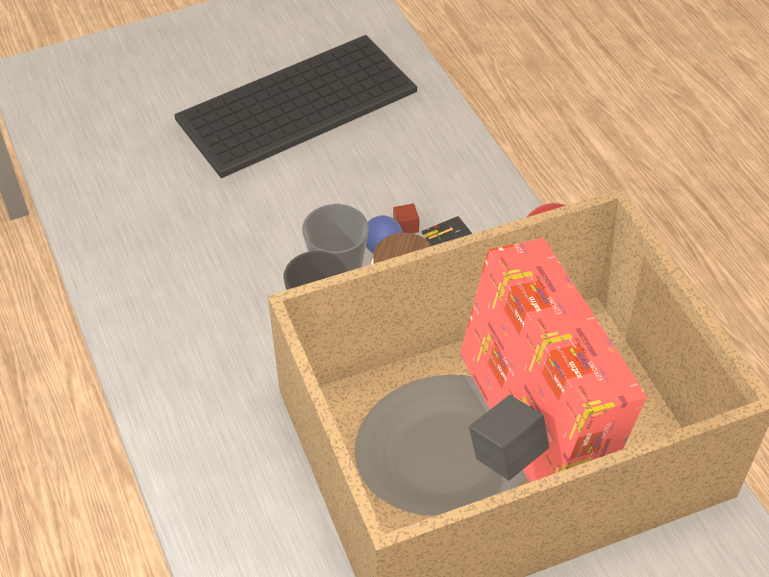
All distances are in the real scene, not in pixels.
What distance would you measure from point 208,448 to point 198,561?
13.1 centimetres

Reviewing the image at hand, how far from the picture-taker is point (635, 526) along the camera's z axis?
3.983 ft

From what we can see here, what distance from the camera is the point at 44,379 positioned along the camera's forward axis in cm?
231.7

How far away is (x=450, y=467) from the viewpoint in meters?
1.25

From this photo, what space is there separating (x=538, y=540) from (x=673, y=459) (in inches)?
5.83

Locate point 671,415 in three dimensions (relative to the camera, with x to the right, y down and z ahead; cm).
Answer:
(31.2, 13.8, 131.8)

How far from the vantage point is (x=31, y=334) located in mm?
2385

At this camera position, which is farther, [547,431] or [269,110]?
[269,110]

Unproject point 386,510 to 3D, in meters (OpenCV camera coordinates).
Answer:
(0.002, 0.228, 1.247)

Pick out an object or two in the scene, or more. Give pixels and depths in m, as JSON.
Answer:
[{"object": "cube", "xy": [407, 217], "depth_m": 1.472}, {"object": "block", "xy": [509, 437], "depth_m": 1.104}]

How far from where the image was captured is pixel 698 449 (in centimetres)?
113.2

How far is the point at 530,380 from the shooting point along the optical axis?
3.793ft

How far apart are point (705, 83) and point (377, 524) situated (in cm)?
206.2

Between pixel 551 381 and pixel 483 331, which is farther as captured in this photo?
pixel 483 331

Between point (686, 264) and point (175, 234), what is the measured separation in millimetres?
1331

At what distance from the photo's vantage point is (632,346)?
1.37 metres

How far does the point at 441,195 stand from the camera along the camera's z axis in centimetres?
153.1

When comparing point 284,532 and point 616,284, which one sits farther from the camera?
point 616,284
